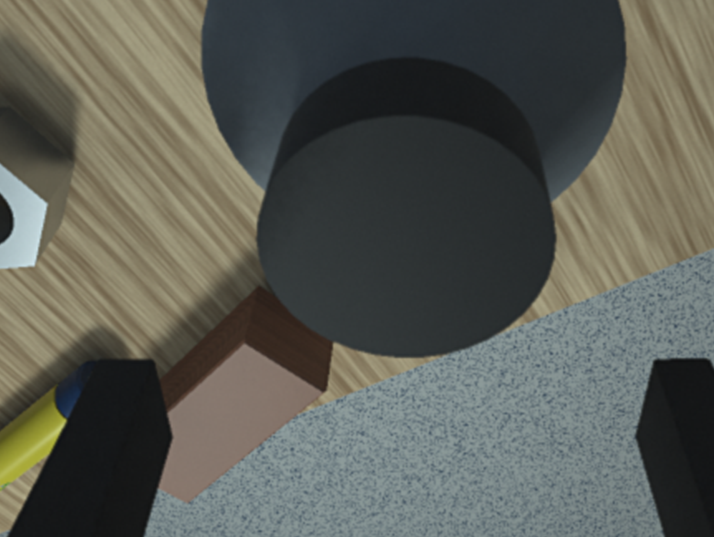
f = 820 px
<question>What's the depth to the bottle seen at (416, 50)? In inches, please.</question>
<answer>Looks like 3.4 inches.</answer>
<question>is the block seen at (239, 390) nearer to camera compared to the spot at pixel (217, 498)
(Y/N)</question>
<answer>Y</answer>
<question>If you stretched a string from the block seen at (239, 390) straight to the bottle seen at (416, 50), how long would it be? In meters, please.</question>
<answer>Just about 0.178 meters.</answer>
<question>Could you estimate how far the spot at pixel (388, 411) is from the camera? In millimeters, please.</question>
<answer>About 1560 millimeters from the camera.</answer>
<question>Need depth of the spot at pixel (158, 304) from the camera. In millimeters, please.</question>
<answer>It's about 265 millimeters away.</answer>
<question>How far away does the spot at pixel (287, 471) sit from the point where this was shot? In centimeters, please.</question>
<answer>Roughly 168.6 centimeters from the viewpoint.</answer>
